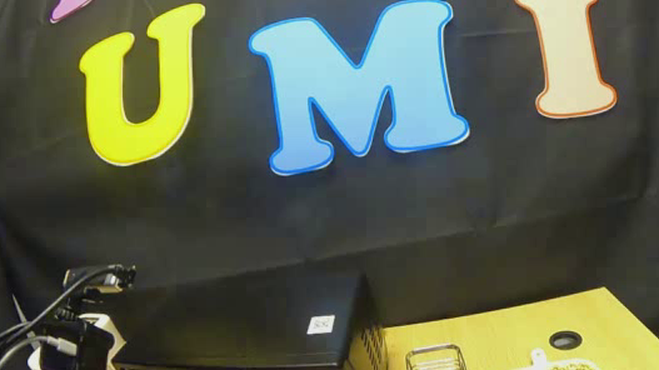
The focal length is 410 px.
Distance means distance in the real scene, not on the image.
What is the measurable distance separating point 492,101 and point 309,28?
1.159ft

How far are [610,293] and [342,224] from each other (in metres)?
0.550

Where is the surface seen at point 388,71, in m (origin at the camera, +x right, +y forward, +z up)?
(0.089, 0.650, 0.217)

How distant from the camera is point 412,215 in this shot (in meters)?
0.679

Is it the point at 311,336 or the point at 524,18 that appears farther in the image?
the point at 524,18

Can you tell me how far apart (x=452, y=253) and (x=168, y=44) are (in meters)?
0.703

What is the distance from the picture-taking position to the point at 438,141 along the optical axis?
2.143ft

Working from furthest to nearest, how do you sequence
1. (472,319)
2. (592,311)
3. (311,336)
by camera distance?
(472,319) → (592,311) → (311,336)

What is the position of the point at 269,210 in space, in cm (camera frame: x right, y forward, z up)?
(-11.0, 71.9, -5.0)

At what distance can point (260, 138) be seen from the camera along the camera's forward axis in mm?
701

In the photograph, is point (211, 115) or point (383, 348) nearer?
point (383, 348)

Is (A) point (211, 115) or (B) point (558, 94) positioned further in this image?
(A) point (211, 115)

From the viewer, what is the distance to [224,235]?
0.739m

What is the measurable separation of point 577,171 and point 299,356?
1.884ft

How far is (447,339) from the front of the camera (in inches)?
24.30

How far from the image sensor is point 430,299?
69.2cm

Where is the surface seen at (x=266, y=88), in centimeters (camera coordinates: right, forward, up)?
(-11.9, 68.6, 19.0)

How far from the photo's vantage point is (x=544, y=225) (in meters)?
0.634

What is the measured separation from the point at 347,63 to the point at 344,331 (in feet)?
1.571

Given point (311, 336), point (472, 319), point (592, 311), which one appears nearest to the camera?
point (311, 336)

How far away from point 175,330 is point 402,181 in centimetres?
45.4

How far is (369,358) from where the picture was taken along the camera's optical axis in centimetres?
48.3

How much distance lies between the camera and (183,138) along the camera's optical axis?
2.360 ft
